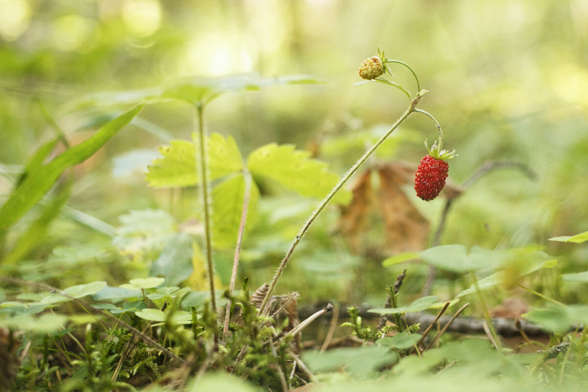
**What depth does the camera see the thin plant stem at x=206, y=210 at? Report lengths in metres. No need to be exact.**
It's 0.11m away.

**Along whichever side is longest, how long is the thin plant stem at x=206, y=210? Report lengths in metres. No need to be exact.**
Around 0.06m long.

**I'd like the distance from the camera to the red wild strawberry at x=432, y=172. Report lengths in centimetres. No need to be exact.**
It's about 11cm away.

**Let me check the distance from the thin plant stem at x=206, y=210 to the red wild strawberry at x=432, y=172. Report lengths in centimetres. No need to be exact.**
The distance is about 6cm.

